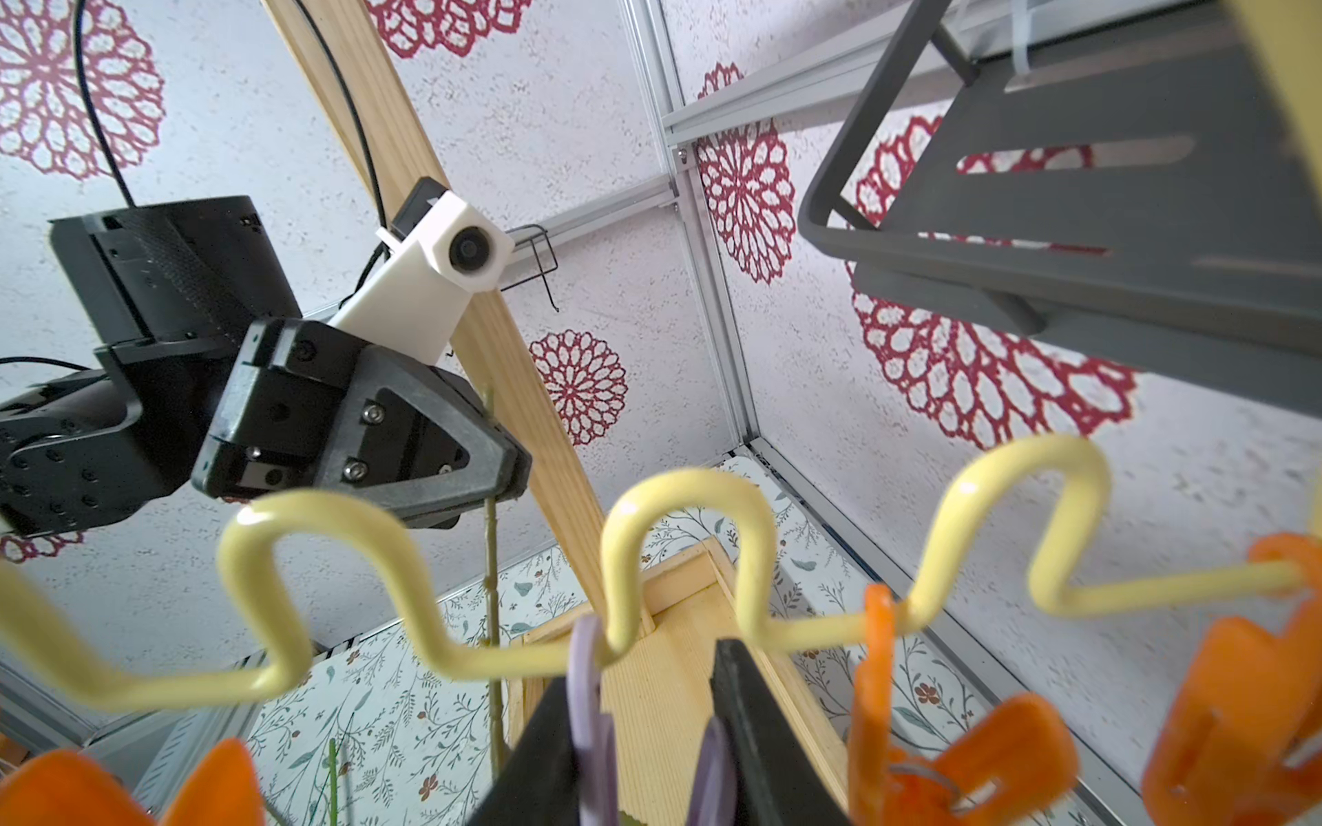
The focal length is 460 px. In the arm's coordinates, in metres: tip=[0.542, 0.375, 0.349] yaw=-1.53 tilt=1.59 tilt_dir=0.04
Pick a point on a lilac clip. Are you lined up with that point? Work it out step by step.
Lilac clip: at (584, 679)
Spot straight below the gripper: below the picture
Gap right in the picture ≈ -0.007 m
Gap up in the picture ≈ -0.015 m (measured in the arm's xy plane; from this camera angle, the point appears above the landing spot)
Picture right, in the arm's axes = (cos(yaw), sin(yaw)) = (cos(-1.53), sin(-1.53)) = (0.041, -0.999)
Picture up, in the arm's axes = (-sin(yaw), cos(yaw)) = (0.999, 0.041)
Move = gap right * picture right + gap up * picture up = -0.007 * (0.041, -0.999) + (-0.015) * (0.999, 0.041) = (-0.015, 0.006) m
New position = tip + move = (0.542, 0.375) + (-0.015, 0.006) = (0.527, 0.381) m
Distance to move = sqrt((-0.015)^2 + 0.006^2) = 0.016 m
Lined up (within 0.02 m)? 0.016 < 0.02, so yes
